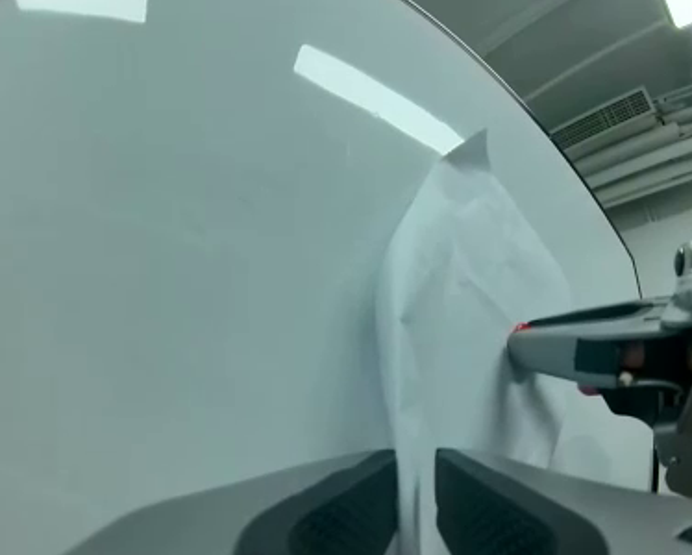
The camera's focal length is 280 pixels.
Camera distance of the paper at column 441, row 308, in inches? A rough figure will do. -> 6 in
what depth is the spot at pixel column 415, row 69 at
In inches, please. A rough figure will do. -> 9 in
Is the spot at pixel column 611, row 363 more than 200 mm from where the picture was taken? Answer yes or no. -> No
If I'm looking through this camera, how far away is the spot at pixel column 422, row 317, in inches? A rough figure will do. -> 5 in
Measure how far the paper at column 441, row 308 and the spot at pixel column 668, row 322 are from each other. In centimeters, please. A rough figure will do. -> 12 cm
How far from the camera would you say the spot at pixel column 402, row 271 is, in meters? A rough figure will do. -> 0.14 m
